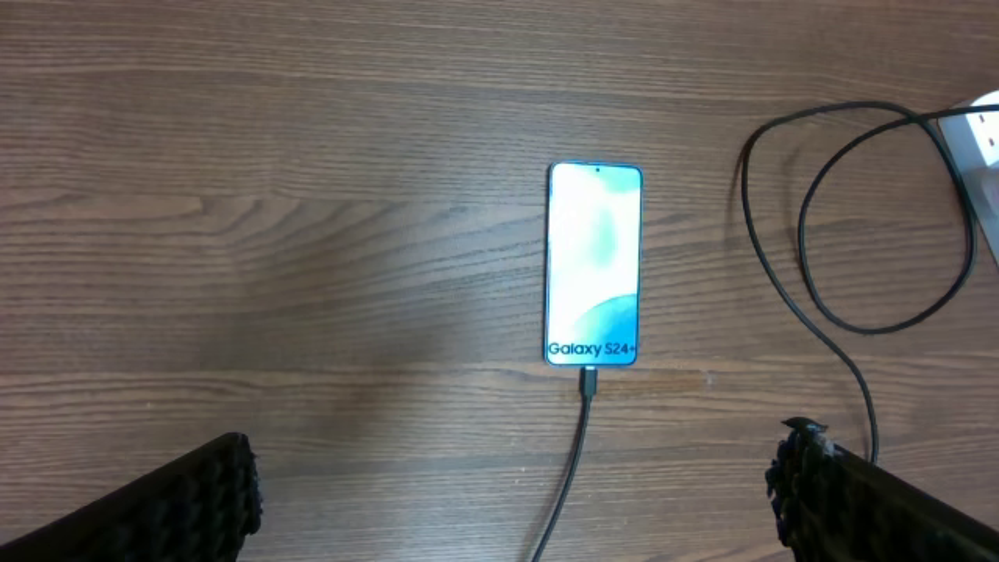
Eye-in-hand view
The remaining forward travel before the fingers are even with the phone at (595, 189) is 12 inches.
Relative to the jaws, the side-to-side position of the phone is 3 inches right.
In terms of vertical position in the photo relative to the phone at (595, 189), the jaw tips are further down.
